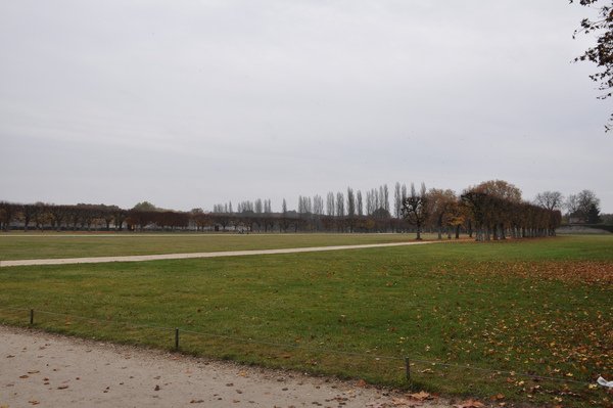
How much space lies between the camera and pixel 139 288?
753 inches

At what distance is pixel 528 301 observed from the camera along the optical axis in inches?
651

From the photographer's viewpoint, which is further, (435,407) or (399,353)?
(399,353)

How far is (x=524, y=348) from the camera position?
1085cm

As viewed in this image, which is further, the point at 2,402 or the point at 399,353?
the point at 399,353

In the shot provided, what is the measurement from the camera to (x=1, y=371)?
930cm

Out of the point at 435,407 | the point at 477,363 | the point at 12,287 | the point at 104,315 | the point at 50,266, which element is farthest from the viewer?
the point at 50,266

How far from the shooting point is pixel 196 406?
7.50m

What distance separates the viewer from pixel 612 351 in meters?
10.4

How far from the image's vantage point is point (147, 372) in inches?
369

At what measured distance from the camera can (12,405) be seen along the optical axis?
749cm

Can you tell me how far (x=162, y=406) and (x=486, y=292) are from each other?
14.2 meters

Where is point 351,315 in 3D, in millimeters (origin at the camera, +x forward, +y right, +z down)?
(14344, 1388, 3399)

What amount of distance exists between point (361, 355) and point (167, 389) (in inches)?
152

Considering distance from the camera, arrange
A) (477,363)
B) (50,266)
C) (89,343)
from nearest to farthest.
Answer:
1. (477,363)
2. (89,343)
3. (50,266)

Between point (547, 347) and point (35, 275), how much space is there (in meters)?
22.1

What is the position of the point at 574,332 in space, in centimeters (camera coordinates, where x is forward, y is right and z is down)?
(1216, 694, 333)

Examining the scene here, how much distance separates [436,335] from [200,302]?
27.4 ft

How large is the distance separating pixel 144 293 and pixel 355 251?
2586 cm

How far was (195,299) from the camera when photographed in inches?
672

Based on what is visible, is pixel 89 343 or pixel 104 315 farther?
pixel 104 315

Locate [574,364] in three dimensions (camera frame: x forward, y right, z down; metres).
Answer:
(9.58, 5.47, 3.27)

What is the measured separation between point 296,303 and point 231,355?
19.4 ft
